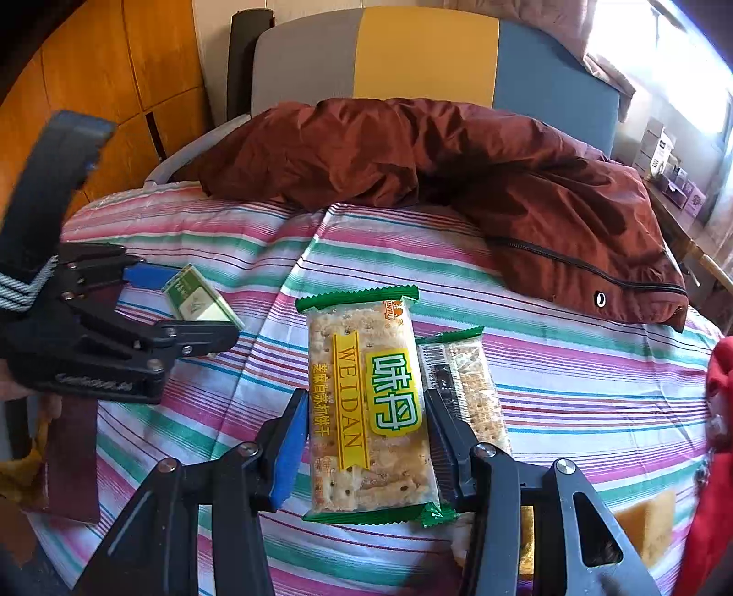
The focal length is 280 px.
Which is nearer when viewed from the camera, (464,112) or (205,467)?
(205,467)

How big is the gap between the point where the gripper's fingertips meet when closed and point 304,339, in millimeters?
76

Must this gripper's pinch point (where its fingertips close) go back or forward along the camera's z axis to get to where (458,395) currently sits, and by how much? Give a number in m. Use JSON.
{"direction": "forward", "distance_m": 0.020}

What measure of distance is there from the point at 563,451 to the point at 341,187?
283 millimetres

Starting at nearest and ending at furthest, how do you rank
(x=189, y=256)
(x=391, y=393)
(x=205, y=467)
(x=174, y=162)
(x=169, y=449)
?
(x=205, y=467), (x=391, y=393), (x=169, y=449), (x=189, y=256), (x=174, y=162)

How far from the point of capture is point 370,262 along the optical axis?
0.753 feet

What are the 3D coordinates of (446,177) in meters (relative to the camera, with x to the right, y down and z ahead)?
(0.083, -0.148, 0.253)

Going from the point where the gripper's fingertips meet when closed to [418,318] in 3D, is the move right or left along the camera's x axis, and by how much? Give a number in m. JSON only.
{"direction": "right", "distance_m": 0.036}

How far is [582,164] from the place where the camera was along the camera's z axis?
180 mm

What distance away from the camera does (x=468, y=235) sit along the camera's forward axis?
0.25 meters

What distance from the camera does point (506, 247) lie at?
215 millimetres

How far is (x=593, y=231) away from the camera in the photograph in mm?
190

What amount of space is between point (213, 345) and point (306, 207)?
0.587 ft

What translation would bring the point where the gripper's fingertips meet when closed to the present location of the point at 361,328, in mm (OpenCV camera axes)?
(-3, -34, -4)

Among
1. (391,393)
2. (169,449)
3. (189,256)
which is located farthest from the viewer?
(189,256)

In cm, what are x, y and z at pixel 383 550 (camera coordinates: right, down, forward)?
(1.0, 12.2, 11.4)

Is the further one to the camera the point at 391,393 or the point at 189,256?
the point at 189,256

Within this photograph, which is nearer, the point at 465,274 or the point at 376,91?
the point at 465,274

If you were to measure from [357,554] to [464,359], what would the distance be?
0.13 meters

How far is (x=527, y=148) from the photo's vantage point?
19.8cm

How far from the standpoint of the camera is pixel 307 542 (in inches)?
4.54

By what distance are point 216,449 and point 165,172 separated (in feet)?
2.42

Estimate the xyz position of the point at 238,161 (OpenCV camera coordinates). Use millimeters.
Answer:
(-122, -154, 219)

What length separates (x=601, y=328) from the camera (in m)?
0.19

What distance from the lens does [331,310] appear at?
13.2 cm

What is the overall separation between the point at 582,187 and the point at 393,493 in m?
0.28
